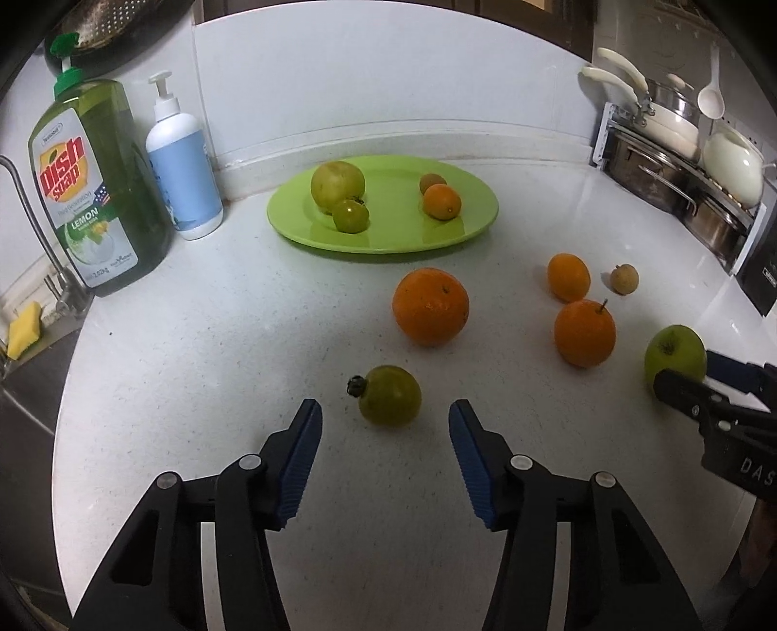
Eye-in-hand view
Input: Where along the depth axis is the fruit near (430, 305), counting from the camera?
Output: About 5.7 inches.
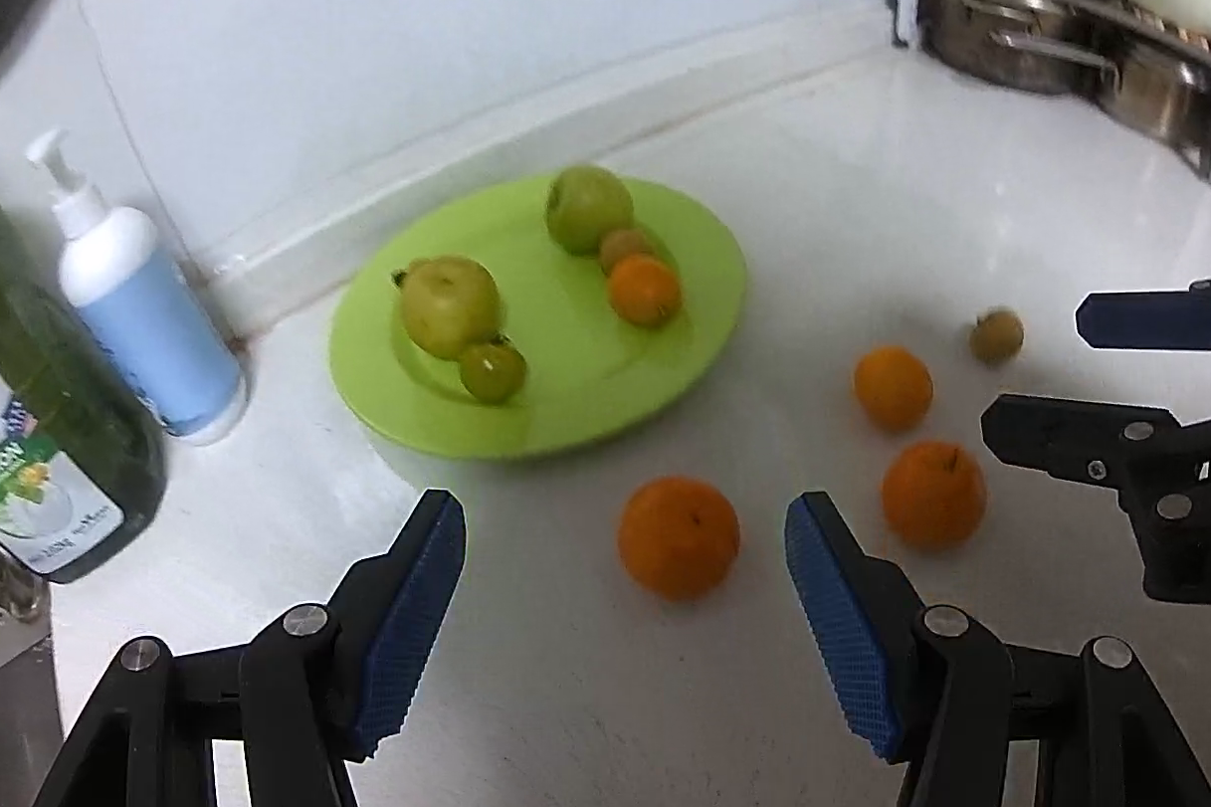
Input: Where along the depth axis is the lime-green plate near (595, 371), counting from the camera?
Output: About 11.1 inches.
